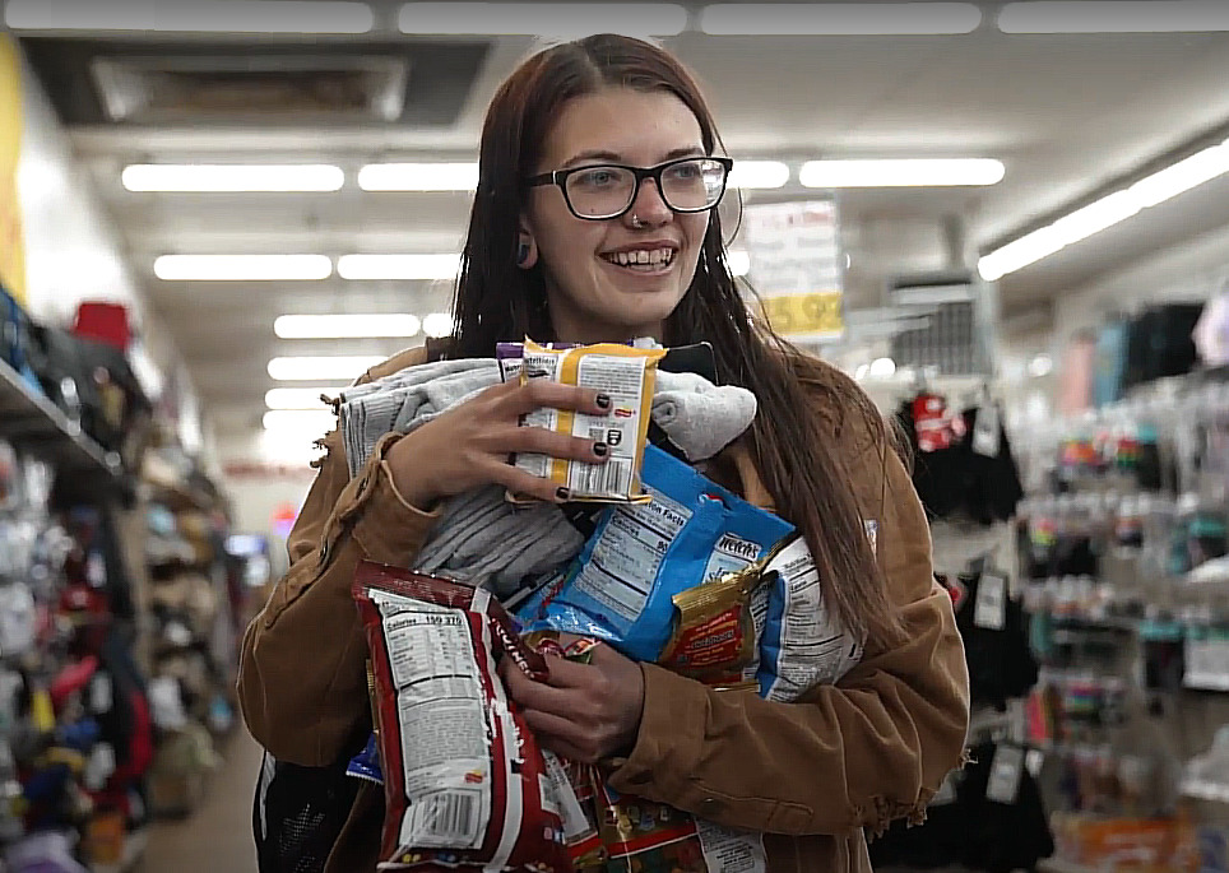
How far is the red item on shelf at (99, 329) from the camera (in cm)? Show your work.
Edge pixels: (72, 327), (132, 327)
True size ≈ 28.8 cm
Size in pixels = 132 - 72 = 60 px
Focal length ≈ 1310 px
Depth = focal length · true size / size in pixels = 1310 · 28.8 / 60 = 628.8 cm
